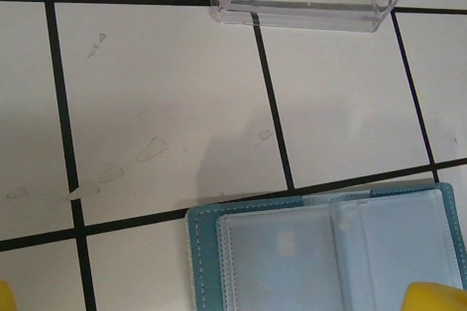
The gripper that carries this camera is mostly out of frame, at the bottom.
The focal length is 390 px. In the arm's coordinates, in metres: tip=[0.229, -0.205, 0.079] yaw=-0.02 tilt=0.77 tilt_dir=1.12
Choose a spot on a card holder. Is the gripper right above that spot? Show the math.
Card holder: pixel (316, 275)
Where the gripper would land: (139, 279)
Error right in the picture: about 0.078 m
Error up in the picture: about 0.001 m
Picture right, in the arm's axes = (cos(yaw), sin(yaw)) = (cos(-0.02), sin(-0.02)) = (1.000, -0.020)
Picture up, in the arm's axes = (-sin(yaw), cos(yaw)) = (0.020, 1.000)
Move = error right * picture right + error up * picture up = 0.078 * (1.000, -0.020) + 0.001 * (0.020, 1.000) = (0.078, -0.001) m
Goal = tip + move = (0.229, -0.205) + (0.078, -0.001) = (0.307, -0.206) m
Distance to move = sqrt(0.078^2 + (-0.001)^2) = 0.078 m
Lined up (within 0.02 m)? 0.078 >= 0.02, so no
